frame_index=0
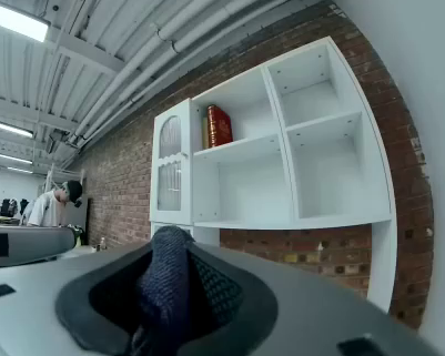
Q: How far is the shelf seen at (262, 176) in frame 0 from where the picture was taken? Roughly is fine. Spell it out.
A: Eighty-six centimetres
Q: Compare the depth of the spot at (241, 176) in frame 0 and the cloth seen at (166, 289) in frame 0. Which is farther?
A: The spot at (241, 176) in frame 0
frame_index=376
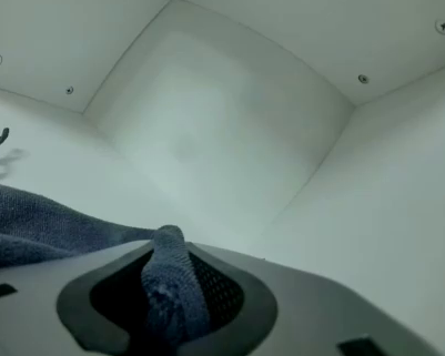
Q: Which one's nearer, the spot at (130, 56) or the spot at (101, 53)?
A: The spot at (101, 53)
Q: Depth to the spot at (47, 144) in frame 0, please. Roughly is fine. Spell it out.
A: Two hundred fifty centimetres
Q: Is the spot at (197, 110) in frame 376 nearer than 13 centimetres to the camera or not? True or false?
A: False
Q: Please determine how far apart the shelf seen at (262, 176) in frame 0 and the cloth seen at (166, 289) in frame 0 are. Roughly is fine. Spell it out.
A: Eighty-two centimetres
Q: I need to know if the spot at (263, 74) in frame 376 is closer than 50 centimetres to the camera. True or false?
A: True
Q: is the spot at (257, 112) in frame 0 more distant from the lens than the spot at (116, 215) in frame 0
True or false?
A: False
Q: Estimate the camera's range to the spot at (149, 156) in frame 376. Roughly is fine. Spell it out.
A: Twenty-five centimetres
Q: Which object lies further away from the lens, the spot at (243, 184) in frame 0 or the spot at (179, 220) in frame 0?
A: The spot at (243, 184) in frame 0
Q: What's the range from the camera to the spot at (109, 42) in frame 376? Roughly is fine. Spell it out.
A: Eighteen centimetres
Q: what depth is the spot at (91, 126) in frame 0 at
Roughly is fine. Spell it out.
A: One hundred ninety-one centimetres
